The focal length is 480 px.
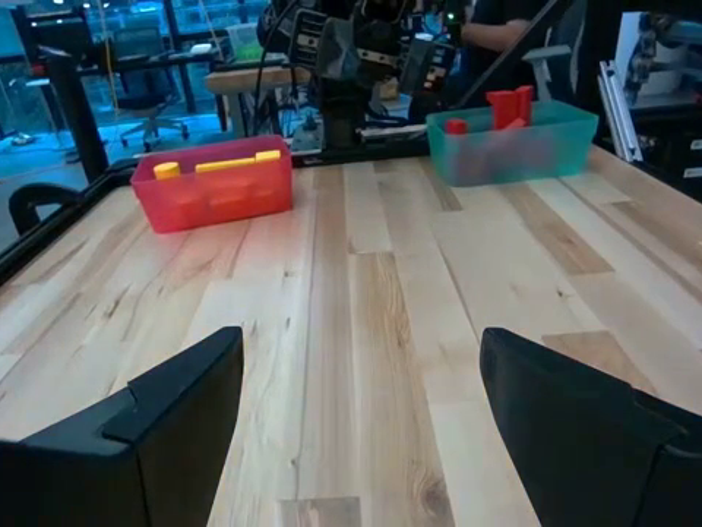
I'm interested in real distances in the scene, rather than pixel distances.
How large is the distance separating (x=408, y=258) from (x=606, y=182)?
0.911ft

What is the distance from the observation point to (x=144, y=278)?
0.444m

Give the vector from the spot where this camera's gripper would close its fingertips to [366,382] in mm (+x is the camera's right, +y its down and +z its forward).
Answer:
(6, 53, 182)

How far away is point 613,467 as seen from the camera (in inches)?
2.69

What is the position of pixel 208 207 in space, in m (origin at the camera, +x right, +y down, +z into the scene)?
(-0.166, -0.066, 0.544)

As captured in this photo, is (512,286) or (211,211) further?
(211,211)

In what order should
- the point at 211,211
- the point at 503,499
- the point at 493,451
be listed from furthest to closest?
the point at 211,211
the point at 493,451
the point at 503,499

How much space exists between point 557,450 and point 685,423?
0.020m

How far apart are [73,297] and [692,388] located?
47.6 centimetres

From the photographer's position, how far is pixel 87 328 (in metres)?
0.380

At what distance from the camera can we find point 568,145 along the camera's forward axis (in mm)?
578

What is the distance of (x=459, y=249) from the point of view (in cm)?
43.5

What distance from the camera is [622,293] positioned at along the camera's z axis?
356mm

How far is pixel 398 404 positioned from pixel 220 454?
7.80 inches

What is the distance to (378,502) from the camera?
0.716 ft

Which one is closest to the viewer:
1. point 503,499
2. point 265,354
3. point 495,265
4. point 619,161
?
point 503,499

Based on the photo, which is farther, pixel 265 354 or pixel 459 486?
pixel 265 354

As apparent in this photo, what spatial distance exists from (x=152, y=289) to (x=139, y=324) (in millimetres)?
54

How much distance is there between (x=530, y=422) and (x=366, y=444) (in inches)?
6.95

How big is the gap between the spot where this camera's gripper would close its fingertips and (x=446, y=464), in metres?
0.154

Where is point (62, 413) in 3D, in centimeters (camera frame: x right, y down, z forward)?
(-18.9, 9.8, 29.5)

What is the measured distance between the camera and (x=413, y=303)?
1.196 feet

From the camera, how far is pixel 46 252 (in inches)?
20.55

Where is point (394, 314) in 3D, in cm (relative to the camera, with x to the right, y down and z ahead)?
(3.2, 3.8, 35.5)

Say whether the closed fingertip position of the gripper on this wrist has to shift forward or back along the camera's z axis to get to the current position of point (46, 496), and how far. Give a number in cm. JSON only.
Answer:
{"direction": "back", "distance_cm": 7.1}

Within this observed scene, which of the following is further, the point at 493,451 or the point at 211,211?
the point at 211,211

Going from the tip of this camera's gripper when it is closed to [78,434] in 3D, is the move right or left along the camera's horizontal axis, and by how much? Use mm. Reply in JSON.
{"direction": "left", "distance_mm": 38}
